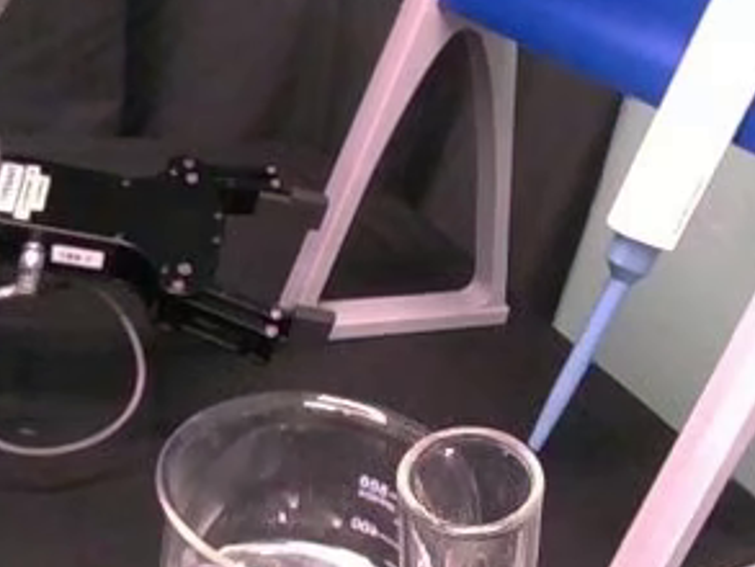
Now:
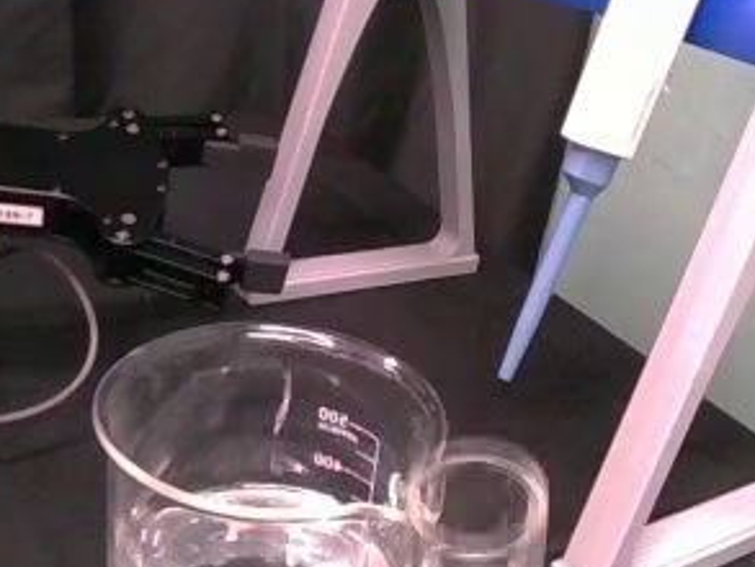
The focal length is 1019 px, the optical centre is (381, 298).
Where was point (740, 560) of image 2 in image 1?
out of view
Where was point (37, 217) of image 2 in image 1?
[97, 261]
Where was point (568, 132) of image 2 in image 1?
[613, 221]
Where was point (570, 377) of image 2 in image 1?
[596, 438]
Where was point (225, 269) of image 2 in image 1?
[273, 324]
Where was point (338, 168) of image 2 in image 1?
[375, 206]
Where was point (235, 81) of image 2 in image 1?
[279, 110]
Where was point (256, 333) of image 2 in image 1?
[312, 403]
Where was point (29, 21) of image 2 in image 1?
[85, 42]
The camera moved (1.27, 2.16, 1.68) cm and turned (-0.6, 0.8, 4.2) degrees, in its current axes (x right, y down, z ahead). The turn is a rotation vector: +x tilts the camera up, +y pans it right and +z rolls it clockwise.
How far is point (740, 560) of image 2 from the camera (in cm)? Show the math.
Match in image 1: out of view, so can't triangulate
Depth by eye ≈ 43.2 cm
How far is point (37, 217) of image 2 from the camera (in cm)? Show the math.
Match in image 1: (97, 261)
Lens distortion: small
Corrected for the turn = (97, 261) rotated by (0.6, -0.8, -4.2) degrees = (79, 272)
Disparity in y = 272 - 217 = 55 px
Pixels from centre = 272 - 298 = -26 px
Depth = (focal length * move down - pixels from centre * move ahead) / disparity = (1019 * 2.16 - (-26) * 1.68) / 55 = (2201.04 - (-43.68)) / 55 = 2244.72 / 55 = 40.8 cm
